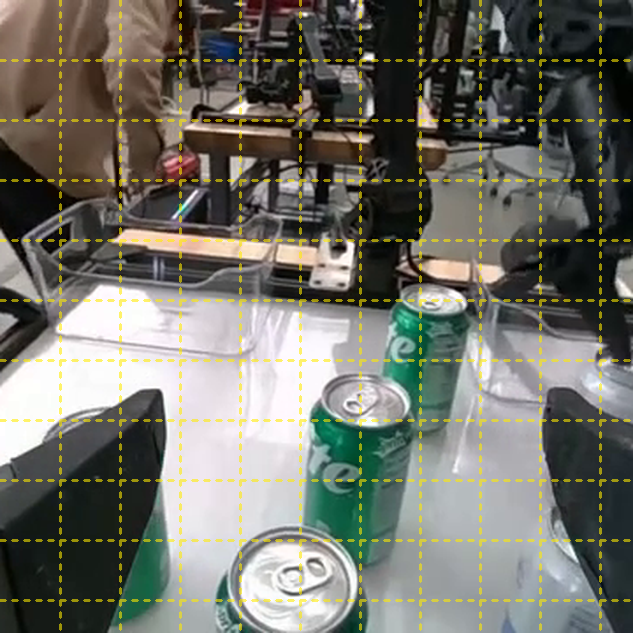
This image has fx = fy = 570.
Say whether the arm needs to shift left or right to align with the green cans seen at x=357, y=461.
Right.
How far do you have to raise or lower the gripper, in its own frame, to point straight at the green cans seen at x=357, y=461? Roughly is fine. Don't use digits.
Down: fourteen centimetres.
